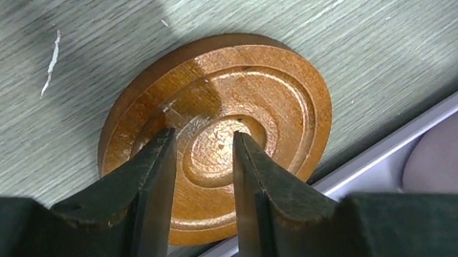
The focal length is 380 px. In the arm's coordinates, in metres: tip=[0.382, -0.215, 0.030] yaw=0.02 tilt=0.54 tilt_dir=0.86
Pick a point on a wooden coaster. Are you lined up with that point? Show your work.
Wooden coaster: pixel (221, 86)
Spot straight below the gripper: (196, 127)
Error right in the picture ~ 0.009 m
Error up in the picture ~ 0.018 m
Picture right, in the arm's axes = (cos(yaw), sin(yaw)) = (cos(0.02), sin(0.02)) = (1.000, 0.020)
Picture up, in the arm's axes = (-sin(yaw), cos(yaw)) = (-0.020, 1.000)
Move = error right * picture right + error up * picture up = 0.009 * (1.000, 0.020) + 0.018 * (-0.020, 1.000) = (0.009, 0.018) m
Target = tip + move = (0.382, -0.215) + (0.009, 0.018) = (0.391, -0.197) m
Distance to move = sqrt(0.009**2 + 0.018**2) = 0.02012 m
Lined up (within 0.02 m)? 0.02012 >= 0.02, so no
